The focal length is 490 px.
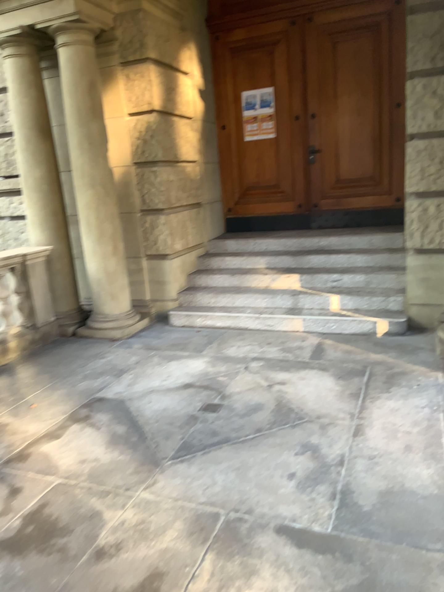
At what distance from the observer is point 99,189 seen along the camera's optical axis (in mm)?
4996

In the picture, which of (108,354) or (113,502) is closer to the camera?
(113,502)

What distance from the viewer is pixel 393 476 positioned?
98.1 inches

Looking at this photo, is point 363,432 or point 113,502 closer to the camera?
point 113,502

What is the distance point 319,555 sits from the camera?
2.03 meters

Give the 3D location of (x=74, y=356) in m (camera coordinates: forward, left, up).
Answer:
(4.66, 1.40, -0.64)

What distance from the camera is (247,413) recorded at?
10.8 ft

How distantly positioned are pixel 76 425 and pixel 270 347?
1.91 meters

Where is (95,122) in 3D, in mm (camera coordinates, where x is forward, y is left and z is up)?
(4902, 1268, 1677)

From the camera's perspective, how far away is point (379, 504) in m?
2.30

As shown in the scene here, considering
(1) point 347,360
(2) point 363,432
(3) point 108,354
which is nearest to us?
(2) point 363,432

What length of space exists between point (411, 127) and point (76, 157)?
3.16m

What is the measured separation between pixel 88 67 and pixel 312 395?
3.77m

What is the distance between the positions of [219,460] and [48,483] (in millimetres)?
945

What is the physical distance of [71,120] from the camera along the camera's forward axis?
15.6ft

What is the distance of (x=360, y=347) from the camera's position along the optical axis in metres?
4.31

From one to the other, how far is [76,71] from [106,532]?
4.13m

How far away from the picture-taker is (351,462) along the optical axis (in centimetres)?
264

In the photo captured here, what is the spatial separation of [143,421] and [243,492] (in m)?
1.06

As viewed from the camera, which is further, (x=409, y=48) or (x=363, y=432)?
(x=409, y=48)

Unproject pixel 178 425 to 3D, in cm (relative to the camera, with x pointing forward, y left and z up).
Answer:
(319, 28, -89)

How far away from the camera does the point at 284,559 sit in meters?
2.02

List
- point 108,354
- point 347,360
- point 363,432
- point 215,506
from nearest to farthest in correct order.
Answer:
point 215,506 → point 363,432 → point 347,360 → point 108,354
